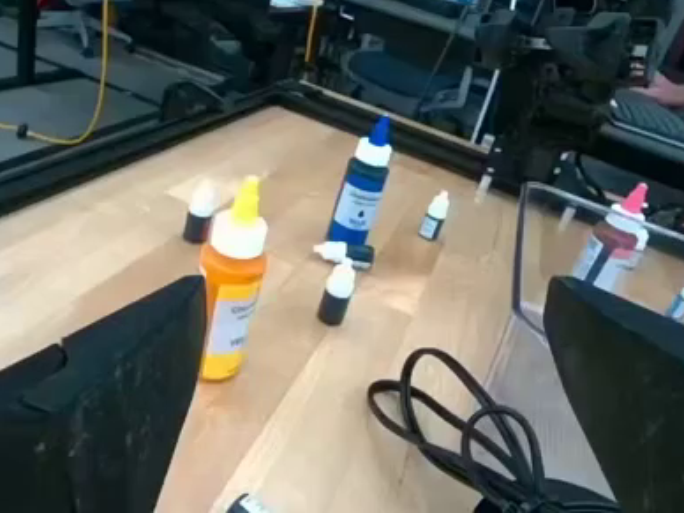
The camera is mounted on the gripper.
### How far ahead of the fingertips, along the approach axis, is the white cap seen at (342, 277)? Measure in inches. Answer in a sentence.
Looking down the gripper's axis, the fingertips are behind the white cap seen at (342, 277) by 10.3 inches.

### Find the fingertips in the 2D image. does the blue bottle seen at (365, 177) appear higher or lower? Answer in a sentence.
The blue bottle seen at (365, 177) is higher in the 2D image.

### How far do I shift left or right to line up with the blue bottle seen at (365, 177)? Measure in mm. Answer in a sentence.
With respect to the gripper tips, the lateral displacement of the blue bottle seen at (365, 177) is 32 millimeters right.

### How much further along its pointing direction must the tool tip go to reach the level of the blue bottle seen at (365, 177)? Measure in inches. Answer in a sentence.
The approach depth from the fingertips to the blue bottle seen at (365, 177) is about 13.1 inches.

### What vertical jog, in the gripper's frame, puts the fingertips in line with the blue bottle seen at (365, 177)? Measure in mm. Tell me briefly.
It's 80 millimeters down.

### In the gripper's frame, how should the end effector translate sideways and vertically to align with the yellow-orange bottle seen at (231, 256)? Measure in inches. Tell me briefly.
Move the gripper 2.0 inches left and 2.8 inches down.

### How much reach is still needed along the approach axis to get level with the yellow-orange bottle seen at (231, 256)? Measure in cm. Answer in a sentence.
Along the tool axis, the yellow-orange bottle seen at (231, 256) sits beyond the tool tip by 16.9 centimeters.

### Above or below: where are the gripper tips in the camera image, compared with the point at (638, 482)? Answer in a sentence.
In the camera image, the gripper tips are above the point at (638, 482).

